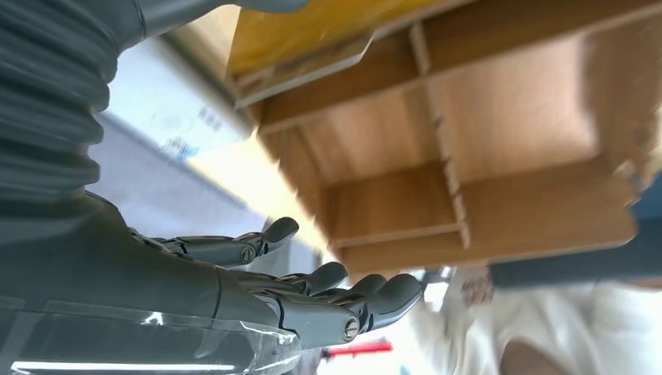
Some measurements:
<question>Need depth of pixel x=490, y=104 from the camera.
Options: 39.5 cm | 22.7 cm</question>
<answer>22.7 cm</answer>
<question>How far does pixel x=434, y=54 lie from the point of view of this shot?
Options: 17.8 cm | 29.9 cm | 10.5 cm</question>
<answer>17.8 cm</answer>
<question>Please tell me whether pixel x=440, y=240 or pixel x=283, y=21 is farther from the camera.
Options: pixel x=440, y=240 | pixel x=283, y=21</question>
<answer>pixel x=440, y=240</answer>
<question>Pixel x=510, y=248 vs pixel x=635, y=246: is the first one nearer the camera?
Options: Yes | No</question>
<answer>Yes</answer>
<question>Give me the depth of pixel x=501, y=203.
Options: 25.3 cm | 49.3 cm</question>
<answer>25.3 cm</answer>
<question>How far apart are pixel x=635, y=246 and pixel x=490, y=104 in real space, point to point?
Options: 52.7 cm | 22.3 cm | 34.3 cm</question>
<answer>34.3 cm</answer>
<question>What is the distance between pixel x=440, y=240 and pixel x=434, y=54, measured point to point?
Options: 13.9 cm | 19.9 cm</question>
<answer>13.9 cm</answer>
